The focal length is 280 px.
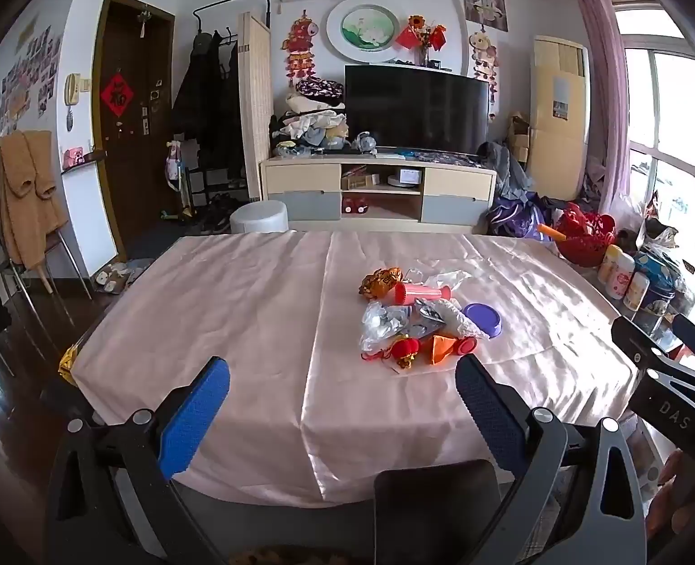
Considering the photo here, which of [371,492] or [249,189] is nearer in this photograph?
[371,492]

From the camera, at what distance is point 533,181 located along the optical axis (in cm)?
149.2

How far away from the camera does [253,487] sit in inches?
12.71

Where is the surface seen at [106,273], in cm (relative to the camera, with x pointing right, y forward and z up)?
(-142.2, 118.0, 4.9)

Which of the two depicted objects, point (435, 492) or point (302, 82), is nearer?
point (435, 492)

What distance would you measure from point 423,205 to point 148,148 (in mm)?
2275

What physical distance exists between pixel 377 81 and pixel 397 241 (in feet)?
5.170

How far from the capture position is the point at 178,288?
1.524 feet

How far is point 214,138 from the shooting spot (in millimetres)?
1691

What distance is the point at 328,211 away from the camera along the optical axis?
5.473 feet

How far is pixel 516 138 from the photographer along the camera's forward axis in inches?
60.37

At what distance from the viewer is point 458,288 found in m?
0.474

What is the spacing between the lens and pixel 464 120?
1672 mm

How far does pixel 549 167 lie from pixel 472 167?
69.5cm

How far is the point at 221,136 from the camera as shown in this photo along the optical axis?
1.675m

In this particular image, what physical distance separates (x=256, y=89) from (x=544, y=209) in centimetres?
200.4

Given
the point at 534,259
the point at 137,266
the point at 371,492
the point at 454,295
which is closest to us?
the point at 371,492

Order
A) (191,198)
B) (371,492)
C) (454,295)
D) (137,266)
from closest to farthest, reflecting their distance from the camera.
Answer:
(371,492)
(454,295)
(137,266)
(191,198)

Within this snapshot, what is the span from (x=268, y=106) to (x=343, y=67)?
2.095 ft

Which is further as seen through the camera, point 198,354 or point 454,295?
point 454,295

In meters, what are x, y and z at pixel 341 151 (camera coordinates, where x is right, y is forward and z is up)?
(-0.041, 1.697, 0.866)

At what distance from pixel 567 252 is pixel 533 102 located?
1.681 m

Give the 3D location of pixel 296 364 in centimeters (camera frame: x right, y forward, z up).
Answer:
(-6.3, 32.7, -10.0)
